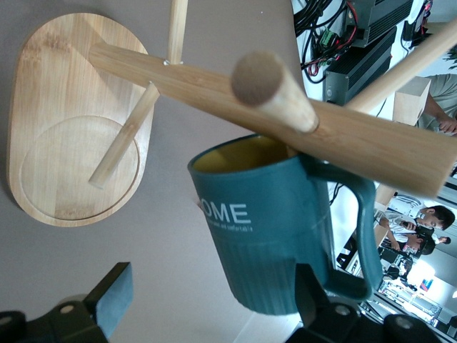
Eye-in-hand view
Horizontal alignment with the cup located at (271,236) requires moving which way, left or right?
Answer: right
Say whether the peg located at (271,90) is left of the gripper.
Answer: no
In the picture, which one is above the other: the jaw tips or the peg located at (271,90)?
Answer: the peg located at (271,90)
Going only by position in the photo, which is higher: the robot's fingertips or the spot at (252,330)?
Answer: the robot's fingertips
